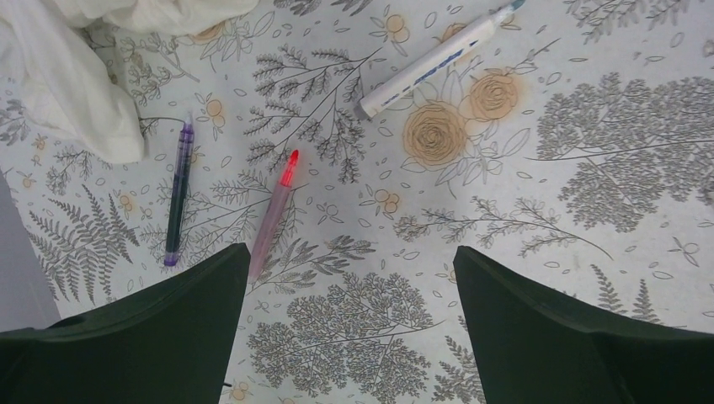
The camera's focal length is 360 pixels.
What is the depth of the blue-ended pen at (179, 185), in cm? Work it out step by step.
Real size ≈ 12.1 cm
Edges: (170, 266), (188, 113)
Apparent size = √((188 − 170)² + (266 − 113)²) = 154 px
Distance from the camera = focal length × real size ÷ apparent size = 360 × 12.1 ÷ 154 = 28.3 cm
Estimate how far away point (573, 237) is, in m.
0.22
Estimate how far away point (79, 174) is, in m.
0.30
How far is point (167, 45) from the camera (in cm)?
25.9
